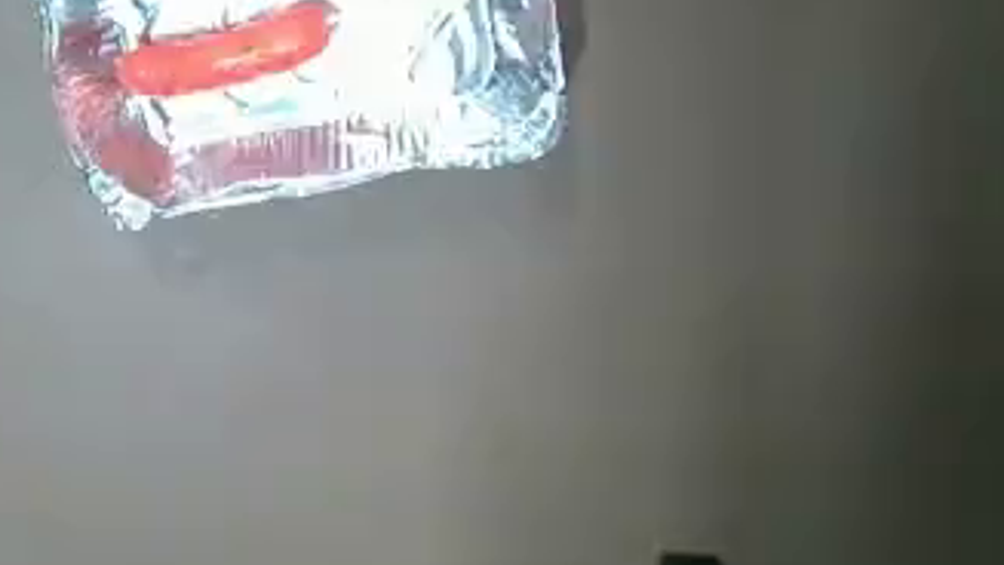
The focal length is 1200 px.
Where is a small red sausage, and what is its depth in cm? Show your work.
Location: (271, 44)
Opposite edges: (122, 81), (333, 25)
Size in the image = √((333 − 122)² + (81 − 25)²) = 218 px
Physical size ≈ 10.2 cm
Depth = focal length × physical size ÷ size in the image = 1200 × 10.2 ÷ 218 = 56.1 cm
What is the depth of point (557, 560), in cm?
63.9
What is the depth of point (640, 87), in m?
0.567
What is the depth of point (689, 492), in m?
0.626
